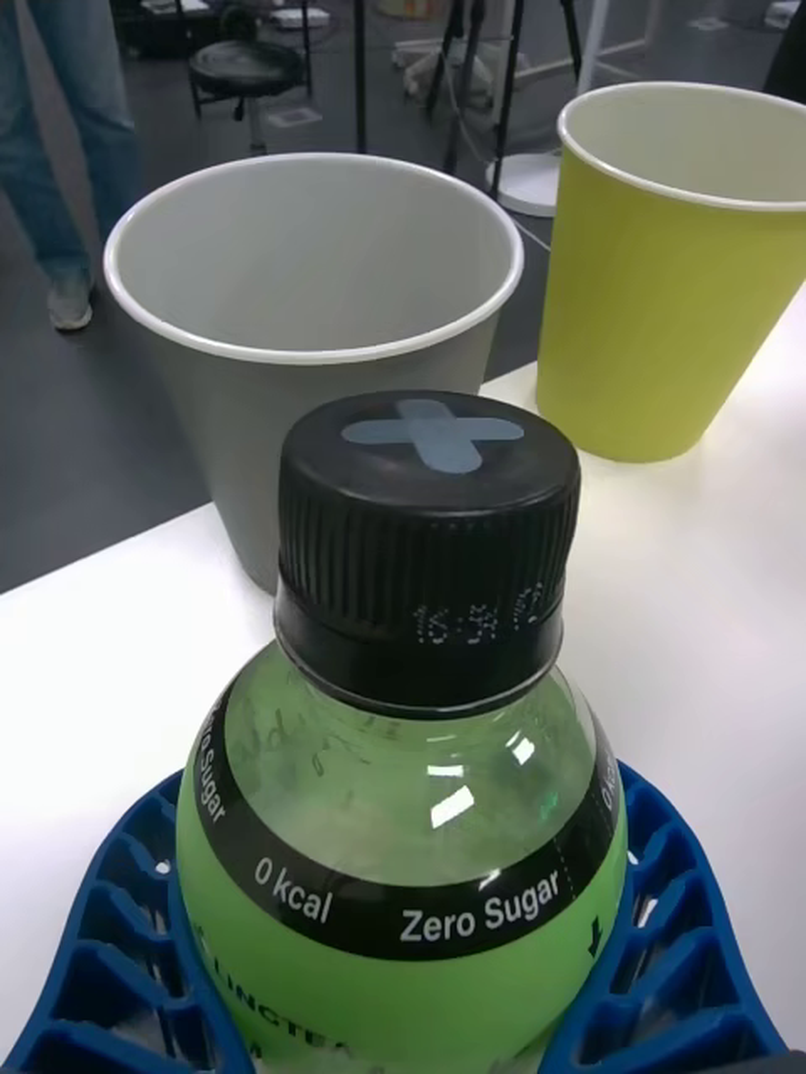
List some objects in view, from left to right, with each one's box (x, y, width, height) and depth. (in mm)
gray cup: [104, 154, 418, 438], 435 mm
black stool: [186, 0, 125, 154], 1955 mm
yellow-green cup: [537, 82, 269, 379], 397 mm

